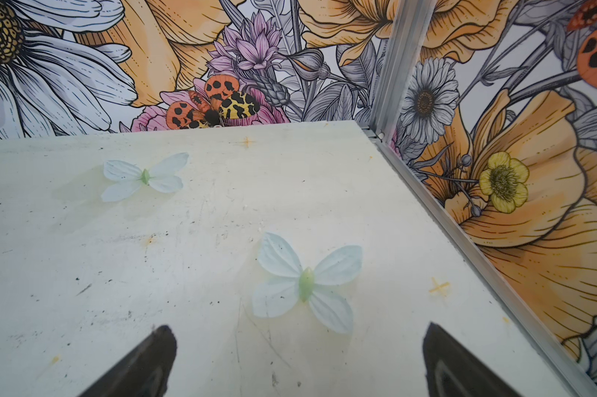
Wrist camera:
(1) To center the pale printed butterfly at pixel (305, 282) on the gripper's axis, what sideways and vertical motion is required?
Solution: right: 9 millimetres and down: 84 millimetres
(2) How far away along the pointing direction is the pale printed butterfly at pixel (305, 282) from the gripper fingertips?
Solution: about 111 millimetres
